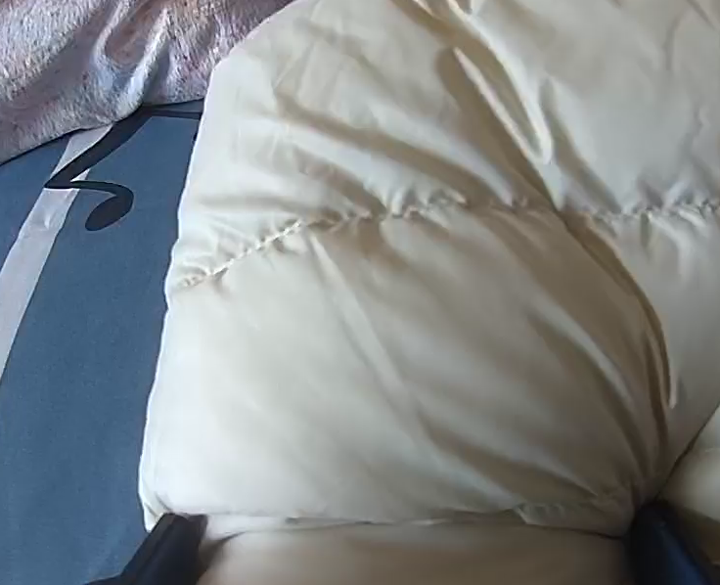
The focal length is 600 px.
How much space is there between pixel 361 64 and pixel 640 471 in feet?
0.269

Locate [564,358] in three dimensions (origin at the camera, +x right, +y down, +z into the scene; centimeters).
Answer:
(2.9, 0.9, 8.2)

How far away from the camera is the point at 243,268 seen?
0.095 metres

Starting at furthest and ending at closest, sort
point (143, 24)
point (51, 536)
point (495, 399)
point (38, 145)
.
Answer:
point (38, 145)
point (143, 24)
point (51, 536)
point (495, 399)

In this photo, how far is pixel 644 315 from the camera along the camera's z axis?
3.39 inches

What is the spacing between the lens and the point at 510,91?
88 mm

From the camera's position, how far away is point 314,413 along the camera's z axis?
0.085m

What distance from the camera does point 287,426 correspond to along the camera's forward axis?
87 millimetres

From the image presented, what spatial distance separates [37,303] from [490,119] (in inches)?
8.25

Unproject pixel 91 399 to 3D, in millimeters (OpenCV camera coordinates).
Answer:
(-91, 34, 188)

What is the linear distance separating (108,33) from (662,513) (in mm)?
318

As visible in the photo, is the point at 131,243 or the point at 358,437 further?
the point at 131,243

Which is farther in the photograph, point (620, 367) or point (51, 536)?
point (51, 536)

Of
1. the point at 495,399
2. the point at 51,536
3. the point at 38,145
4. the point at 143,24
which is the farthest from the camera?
the point at 38,145

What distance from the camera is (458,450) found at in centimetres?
8.1

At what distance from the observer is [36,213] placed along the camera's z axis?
0.901 ft

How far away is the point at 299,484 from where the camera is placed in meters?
0.086

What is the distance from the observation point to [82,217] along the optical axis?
0.263m

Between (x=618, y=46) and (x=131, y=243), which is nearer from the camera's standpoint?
(x=618, y=46)

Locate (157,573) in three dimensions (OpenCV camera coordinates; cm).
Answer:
(-3.3, 4.3, 8.3)

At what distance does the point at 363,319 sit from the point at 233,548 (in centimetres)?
4.2

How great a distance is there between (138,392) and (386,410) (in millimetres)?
130
